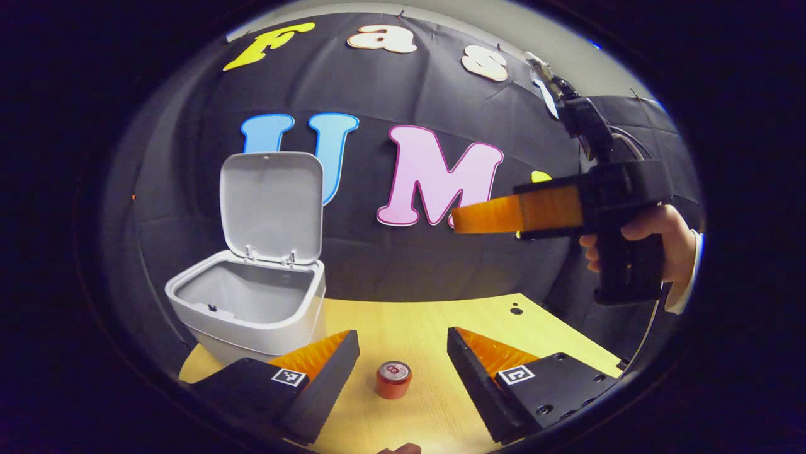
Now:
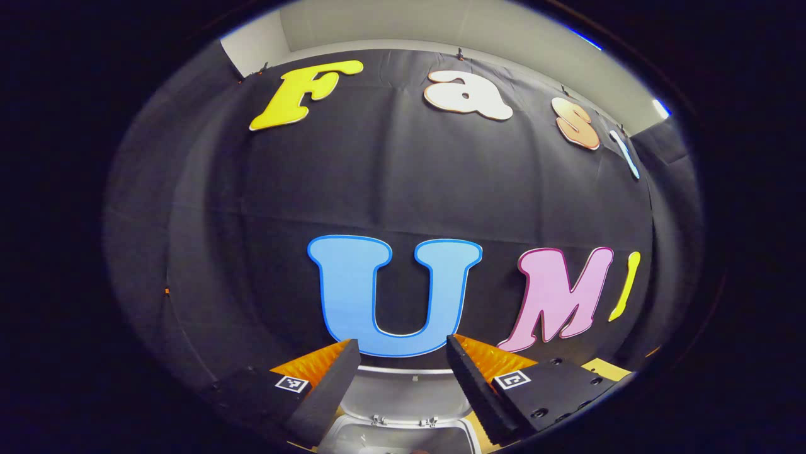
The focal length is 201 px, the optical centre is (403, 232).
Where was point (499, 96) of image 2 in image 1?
[411, 39]
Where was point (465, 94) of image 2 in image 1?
[380, 38]
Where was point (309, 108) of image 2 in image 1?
[266, 53]
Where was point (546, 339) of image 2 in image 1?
[432, 221]
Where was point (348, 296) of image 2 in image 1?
hidden
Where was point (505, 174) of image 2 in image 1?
[388, 83]
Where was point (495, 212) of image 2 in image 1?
[372, 106]
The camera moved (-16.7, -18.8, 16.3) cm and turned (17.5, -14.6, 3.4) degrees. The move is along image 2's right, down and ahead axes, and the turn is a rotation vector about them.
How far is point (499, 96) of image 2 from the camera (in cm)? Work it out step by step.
Match in image 1: (411, 39)
Lens distortion: too large to triangulate
Estimated depth ≈ 38.0 cm
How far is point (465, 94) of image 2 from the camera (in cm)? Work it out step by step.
Match in image 1: (380, 38)
Lens distortion: too large to triangulate
Estimated depth ≈ 38.9 cm
